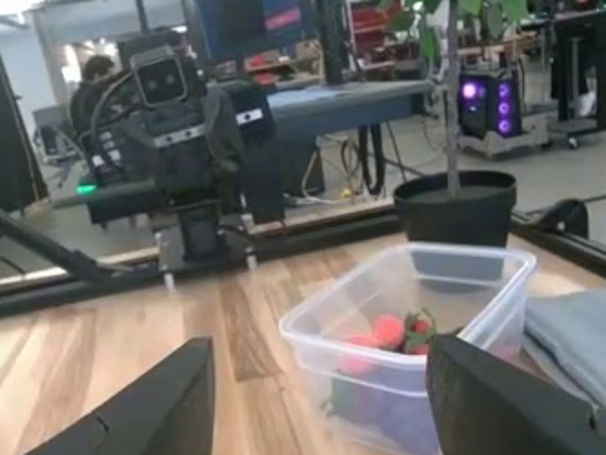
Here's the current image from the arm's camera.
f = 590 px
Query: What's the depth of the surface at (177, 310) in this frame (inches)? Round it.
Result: 26
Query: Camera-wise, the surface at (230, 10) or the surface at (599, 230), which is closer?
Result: surface at (230, 10)
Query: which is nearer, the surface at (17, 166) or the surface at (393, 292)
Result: surface at (393, 292)
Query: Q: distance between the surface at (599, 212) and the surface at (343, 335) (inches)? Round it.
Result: 131
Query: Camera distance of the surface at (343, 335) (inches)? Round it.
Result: 17
